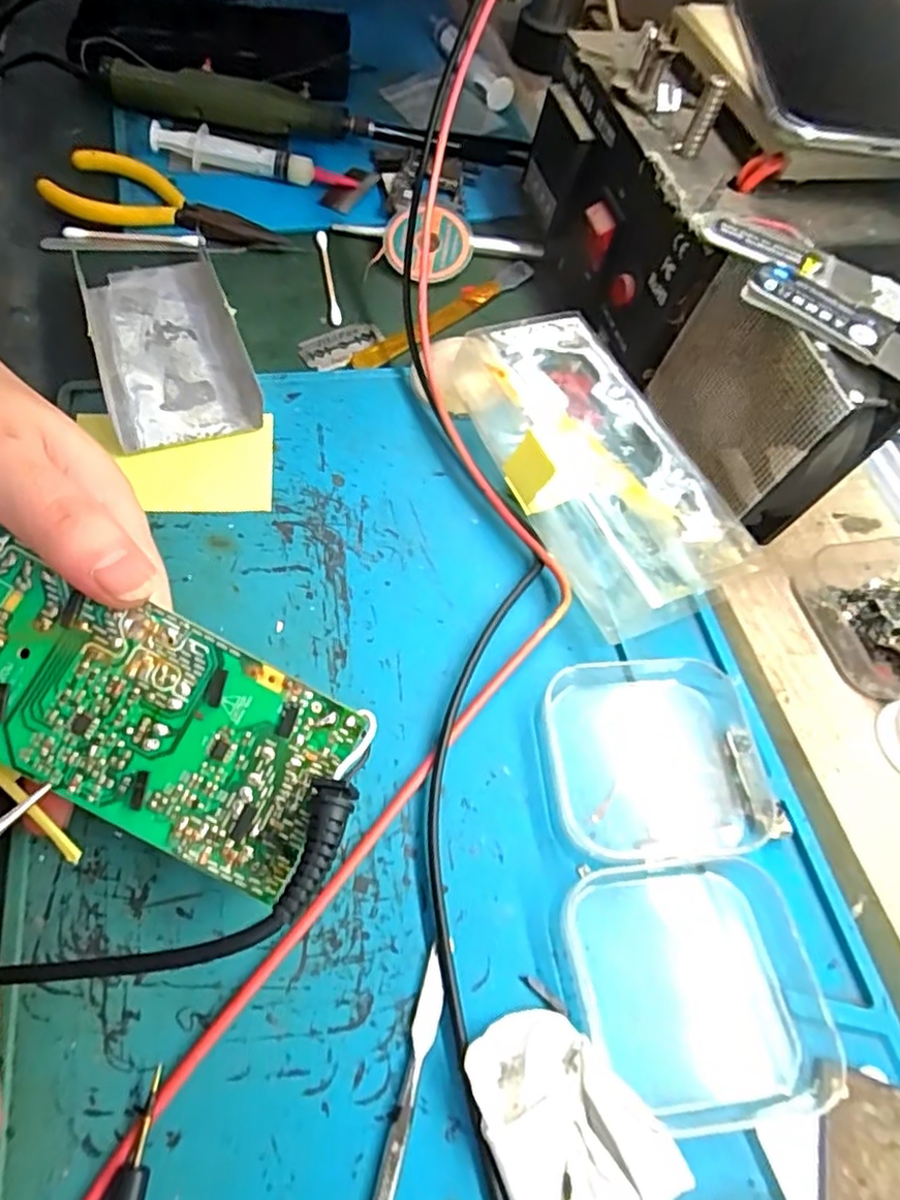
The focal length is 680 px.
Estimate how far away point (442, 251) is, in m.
0.351
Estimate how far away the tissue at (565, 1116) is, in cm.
17.3
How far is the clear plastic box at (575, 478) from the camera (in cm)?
27.5
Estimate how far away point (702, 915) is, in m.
0.207
